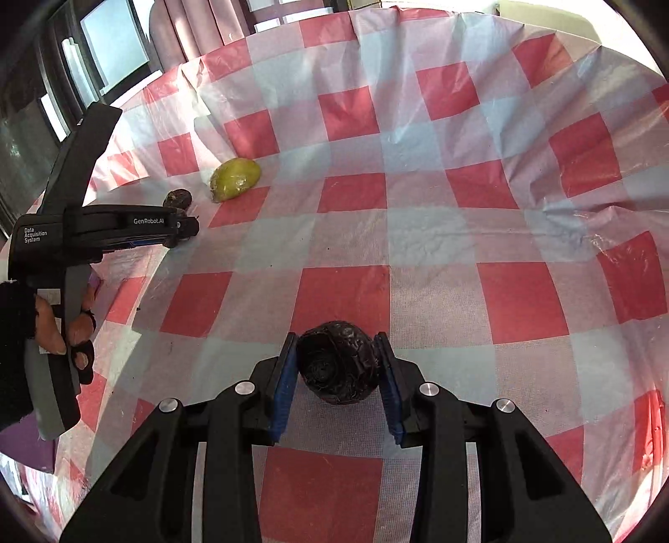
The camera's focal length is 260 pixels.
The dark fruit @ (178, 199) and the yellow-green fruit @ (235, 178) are 3.0 in apart.
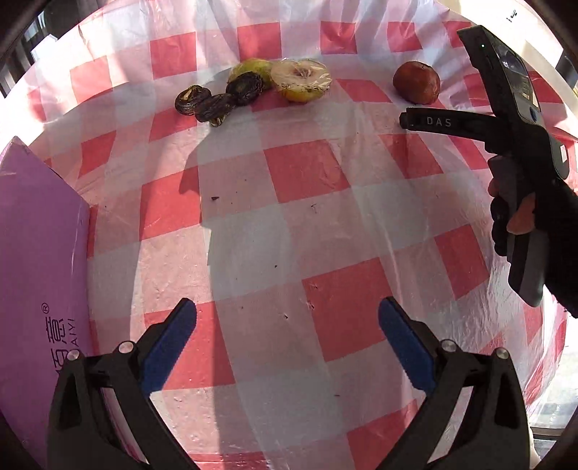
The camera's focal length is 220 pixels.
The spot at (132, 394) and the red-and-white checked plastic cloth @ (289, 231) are 5.1 in apart.
